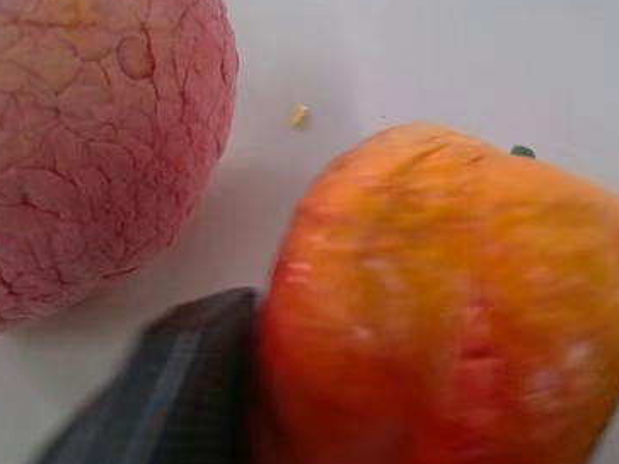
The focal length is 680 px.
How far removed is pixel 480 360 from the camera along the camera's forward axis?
0.218 ft

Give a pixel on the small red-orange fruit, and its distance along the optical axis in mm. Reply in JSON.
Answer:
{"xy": [445, 382], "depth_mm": 66}

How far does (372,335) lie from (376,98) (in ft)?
0.298

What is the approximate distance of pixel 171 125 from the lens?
10.0 centimetres

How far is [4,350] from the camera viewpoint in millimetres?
117

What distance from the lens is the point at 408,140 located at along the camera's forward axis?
0.087 meters

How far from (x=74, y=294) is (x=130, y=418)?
0.148ft

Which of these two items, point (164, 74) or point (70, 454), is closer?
point (70, 454)

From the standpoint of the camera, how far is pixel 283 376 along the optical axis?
7.5cm

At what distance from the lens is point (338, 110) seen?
14.6 centimetres

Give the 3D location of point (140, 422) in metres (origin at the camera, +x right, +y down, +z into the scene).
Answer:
(-0.016, 0.018, 0.064)

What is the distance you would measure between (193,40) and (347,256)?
0.046m

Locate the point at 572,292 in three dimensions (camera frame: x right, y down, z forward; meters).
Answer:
(0.028, 0.006, 0.069)

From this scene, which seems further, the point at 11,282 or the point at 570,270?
the point at 11,282

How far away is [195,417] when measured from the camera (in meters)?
0.068

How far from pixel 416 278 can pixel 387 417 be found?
0.048ft

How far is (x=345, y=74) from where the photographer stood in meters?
0.155
